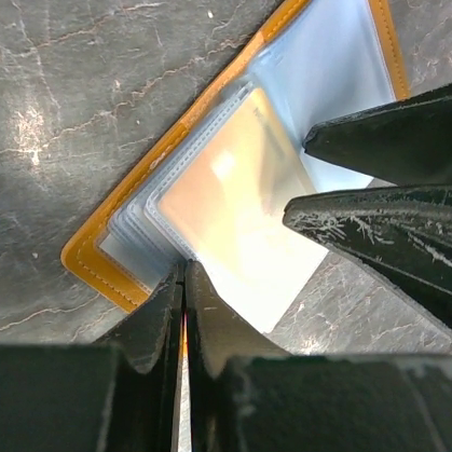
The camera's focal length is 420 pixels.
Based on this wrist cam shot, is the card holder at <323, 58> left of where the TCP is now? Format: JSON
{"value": false}
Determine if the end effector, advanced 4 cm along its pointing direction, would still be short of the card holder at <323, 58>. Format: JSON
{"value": true}
